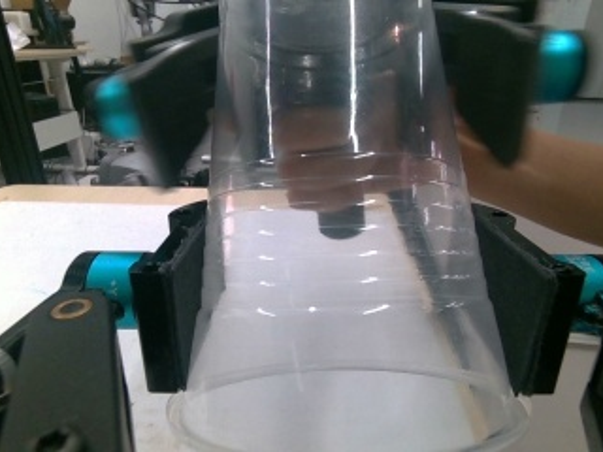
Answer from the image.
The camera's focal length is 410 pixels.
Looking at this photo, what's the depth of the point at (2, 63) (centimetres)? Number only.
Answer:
105.3
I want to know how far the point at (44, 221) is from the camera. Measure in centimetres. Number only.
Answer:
47.6
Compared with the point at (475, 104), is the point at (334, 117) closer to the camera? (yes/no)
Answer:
yes
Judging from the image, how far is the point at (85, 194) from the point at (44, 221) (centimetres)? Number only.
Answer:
12.1
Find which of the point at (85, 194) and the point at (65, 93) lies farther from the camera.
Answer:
point at (65, 93)
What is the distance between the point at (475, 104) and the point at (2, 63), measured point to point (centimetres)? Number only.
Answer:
131.6
